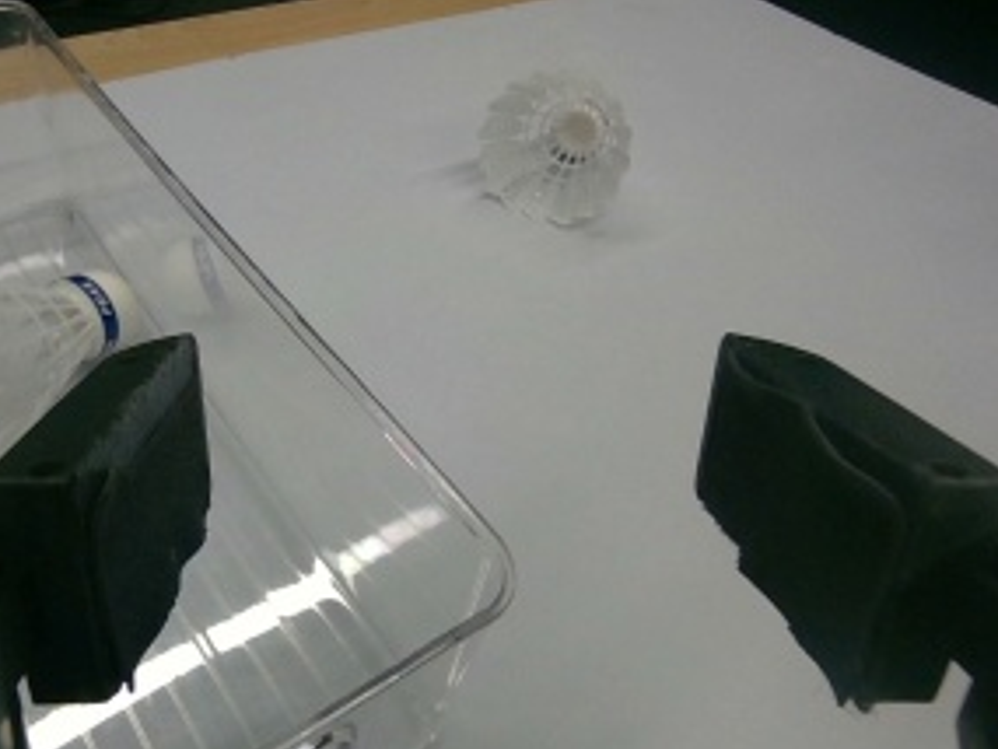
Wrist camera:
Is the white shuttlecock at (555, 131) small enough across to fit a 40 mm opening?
no
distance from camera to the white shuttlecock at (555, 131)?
325 mm
